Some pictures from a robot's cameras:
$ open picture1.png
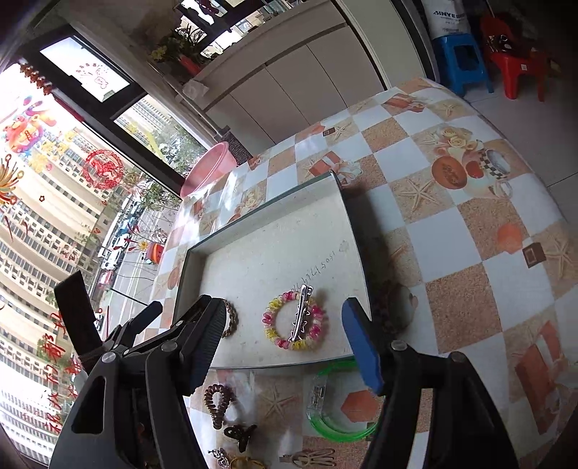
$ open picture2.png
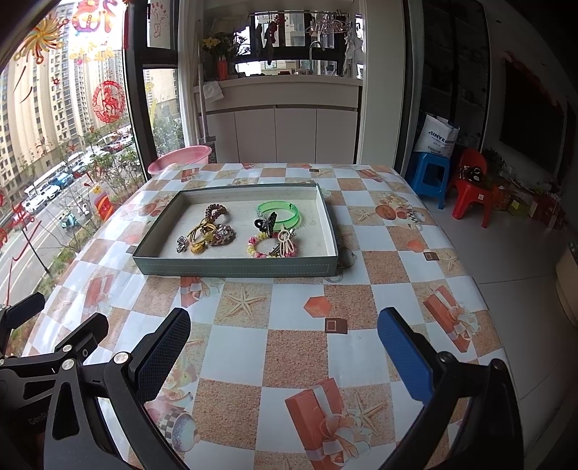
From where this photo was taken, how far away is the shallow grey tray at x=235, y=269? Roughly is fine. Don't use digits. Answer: two hundred seventy-nine millimetres
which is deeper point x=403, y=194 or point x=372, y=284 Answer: point x=403, y=194
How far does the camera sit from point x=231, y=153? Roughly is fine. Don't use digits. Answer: one thousand five hundred sixty-five millimetres
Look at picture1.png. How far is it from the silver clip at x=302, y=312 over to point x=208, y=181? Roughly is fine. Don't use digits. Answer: nine hundred seven millimetres
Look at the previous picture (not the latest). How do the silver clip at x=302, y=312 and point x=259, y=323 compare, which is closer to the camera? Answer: the silver clip at x=302, y=312
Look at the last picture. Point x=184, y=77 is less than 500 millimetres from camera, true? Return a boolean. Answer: false
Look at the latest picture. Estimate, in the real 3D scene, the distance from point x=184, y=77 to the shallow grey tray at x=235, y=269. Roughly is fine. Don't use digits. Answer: one thousand six hundred sixteen millimetres
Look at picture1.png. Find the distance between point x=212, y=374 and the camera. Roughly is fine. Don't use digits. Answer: two hundred fifty-seven millimetres
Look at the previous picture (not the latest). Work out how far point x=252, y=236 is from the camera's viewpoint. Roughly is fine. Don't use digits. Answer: three hundred forty-two millimetres
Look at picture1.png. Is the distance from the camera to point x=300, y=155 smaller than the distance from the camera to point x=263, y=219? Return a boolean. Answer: false
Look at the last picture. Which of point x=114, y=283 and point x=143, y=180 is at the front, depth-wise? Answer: point x=114, y=283
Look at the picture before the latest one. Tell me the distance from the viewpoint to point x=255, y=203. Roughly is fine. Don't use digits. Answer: three hundred eighty-six millimetres
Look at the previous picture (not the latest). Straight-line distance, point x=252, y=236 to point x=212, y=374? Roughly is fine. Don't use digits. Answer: two hundred sixteen millimetres
